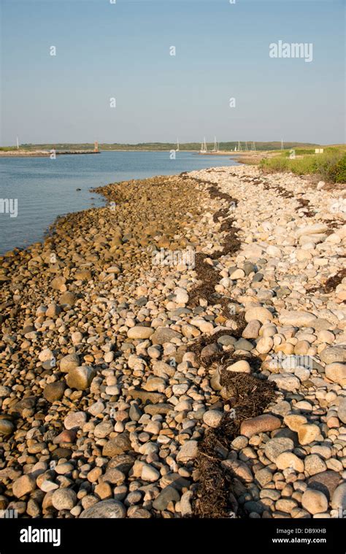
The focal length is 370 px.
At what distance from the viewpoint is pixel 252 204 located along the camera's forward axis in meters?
15.8

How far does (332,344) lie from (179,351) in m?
2.21

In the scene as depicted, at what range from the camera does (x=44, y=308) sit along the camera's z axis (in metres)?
7.93

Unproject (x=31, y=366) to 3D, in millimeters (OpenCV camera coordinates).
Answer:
(-2293, 1439, 6047)

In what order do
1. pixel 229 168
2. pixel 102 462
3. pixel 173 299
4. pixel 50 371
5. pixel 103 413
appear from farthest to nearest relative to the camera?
1. pixel 229 168
2. pixel 173 299
3. pixel 50 371
4. pixel 103 413
5. pixel 102 462

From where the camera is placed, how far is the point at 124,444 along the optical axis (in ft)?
13.8

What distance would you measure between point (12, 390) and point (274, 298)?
179 inches

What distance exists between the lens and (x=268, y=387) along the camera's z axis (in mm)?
4535

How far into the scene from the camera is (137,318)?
699 cm

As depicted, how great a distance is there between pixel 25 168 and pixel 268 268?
61237 millimetres

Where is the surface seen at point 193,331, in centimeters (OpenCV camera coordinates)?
(34, 92, 627)

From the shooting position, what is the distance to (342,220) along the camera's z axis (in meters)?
10.5

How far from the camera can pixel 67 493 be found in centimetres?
364

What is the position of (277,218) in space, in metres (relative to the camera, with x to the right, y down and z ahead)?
(3.33, -1.87, 11.98)

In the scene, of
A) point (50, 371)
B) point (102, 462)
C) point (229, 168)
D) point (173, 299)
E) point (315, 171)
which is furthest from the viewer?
point (229, 168)

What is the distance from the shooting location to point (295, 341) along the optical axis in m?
5.30

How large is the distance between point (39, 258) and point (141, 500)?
9.20m

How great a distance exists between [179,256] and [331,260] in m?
4.05

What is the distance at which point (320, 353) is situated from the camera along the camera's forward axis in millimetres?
5008

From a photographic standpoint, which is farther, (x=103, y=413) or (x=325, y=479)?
(x=103, y=413)

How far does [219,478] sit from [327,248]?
21.2 ft

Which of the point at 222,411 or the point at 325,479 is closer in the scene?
the point at 325,479

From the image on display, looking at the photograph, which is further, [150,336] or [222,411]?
[150,336]
